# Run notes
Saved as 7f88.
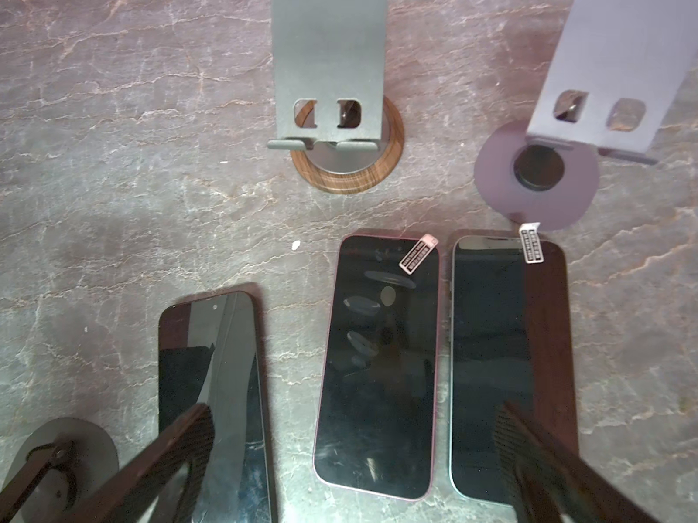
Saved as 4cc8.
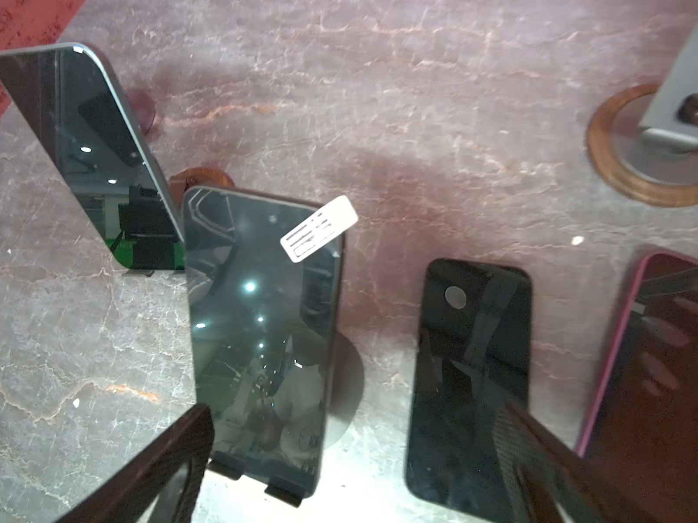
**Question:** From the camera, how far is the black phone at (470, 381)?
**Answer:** around 7.8 in

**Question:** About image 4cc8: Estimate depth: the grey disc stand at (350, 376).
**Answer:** around 8.6 in

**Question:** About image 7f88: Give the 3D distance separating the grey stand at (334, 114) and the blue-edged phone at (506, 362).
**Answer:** around 7.0 in

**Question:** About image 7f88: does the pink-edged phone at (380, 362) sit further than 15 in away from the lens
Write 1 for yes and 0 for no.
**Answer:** 0

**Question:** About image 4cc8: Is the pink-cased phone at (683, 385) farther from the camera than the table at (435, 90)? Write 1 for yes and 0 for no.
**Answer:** 0

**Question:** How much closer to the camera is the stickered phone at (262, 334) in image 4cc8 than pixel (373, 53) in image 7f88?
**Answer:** 1.4 in

